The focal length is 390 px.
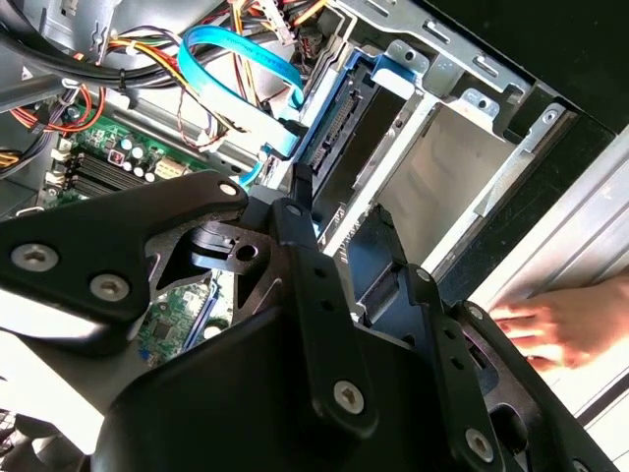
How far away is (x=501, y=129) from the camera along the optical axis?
0.496 feet

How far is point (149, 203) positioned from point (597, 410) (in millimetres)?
604

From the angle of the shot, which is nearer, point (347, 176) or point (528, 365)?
point (528, 365)

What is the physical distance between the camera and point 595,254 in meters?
0.381

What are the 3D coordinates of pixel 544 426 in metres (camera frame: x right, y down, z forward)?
(0.053, 0.044, 0.088)

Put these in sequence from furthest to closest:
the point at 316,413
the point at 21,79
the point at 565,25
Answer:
1. the point at 21,79
2. the point at 565,25
3. the point at 316,413

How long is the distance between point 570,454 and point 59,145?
352 millimetres

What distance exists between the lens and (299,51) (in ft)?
0.856

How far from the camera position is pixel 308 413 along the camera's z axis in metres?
0.061

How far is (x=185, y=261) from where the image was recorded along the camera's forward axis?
10.9cm

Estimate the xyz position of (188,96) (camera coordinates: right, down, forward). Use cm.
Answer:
(-9.6, -10.6, 29.8)

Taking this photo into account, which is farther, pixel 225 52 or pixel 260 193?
pixel 225 52

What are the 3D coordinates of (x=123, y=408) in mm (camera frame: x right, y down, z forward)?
(-28, 25, 56)

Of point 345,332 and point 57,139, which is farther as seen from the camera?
point 57,139

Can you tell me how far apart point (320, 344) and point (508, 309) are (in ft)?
1.239

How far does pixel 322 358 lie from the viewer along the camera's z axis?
68 mm

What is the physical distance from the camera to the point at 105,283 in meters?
0.067

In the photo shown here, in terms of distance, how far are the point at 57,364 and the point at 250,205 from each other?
6.6cm

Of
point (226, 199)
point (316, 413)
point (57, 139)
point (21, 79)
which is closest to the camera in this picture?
point (316, 413)

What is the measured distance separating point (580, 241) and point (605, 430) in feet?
0.916

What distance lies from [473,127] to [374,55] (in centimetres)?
10.9

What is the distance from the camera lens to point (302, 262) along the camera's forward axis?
9.0cm

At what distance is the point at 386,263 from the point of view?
0.133m
